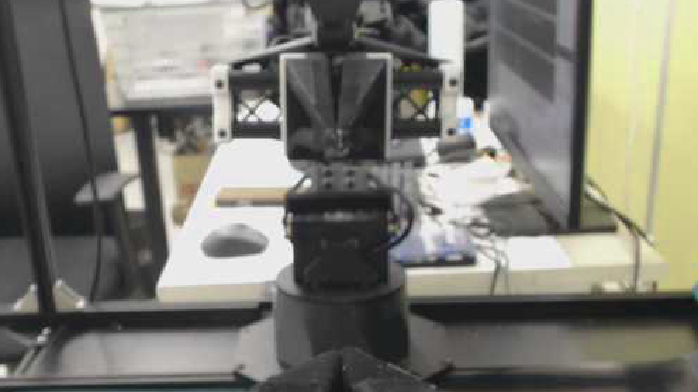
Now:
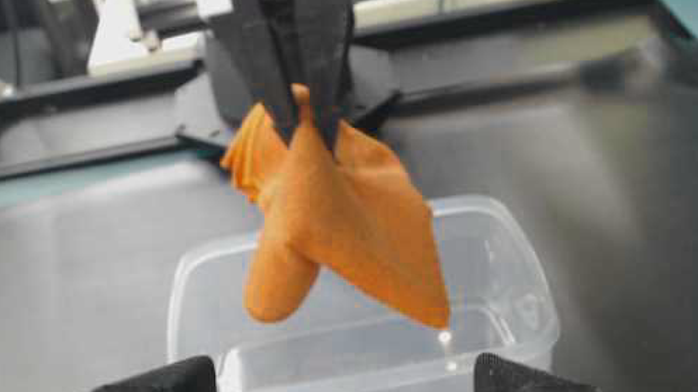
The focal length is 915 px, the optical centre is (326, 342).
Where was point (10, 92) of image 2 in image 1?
[83, 304]
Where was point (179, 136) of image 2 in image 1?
[236, 375]
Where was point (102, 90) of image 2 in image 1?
[168, 316]
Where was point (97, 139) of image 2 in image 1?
[157, 363]
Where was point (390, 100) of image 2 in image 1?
[442, 372]
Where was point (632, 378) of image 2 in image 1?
out of view
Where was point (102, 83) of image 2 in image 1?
[170, 309]
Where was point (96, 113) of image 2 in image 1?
[160, 337]
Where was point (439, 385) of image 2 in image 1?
out of view
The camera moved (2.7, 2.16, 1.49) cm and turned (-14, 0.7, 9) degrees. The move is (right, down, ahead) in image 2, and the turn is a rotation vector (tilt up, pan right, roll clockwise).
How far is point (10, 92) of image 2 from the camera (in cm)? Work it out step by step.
Same point in image 1: (83, 304)
Lens distortion: small
With the camera's turn undone = (83, 304) rotated by (14, -0.7, -9) degrees = (41, 115)
Shift in x = 41 - 10 = 31 px
Pixels from centre = 41 - 326 = -285 px
Depth = (focal length × move right - pixels from centre × move ahead) / shift = (915 × 2.7 - (-285) × 1.49) / 31 = (2470.5 - (-424.65)) / 31 = 2895.15 / 31 = 93.4 cm
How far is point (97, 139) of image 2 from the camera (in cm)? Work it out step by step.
Same point in image 1: (157, 363)
Lens distortion: small
With the camera's turn undone = (157, 363) rotated by (14, -0.7, -9) degrees = (129, 165)
Shift in x = 129 - 97 = 32 px
Pixels from centre = 129 - 326 = -197 px
Depth = (focal length × move right - pixels from centre × move ahead) / shift = (915 × 2.7 - (-197) × 1.49) / 32 = (2470.5 - (-293.53)) / 32 = 2764.03 / 32 = 86.4 cm
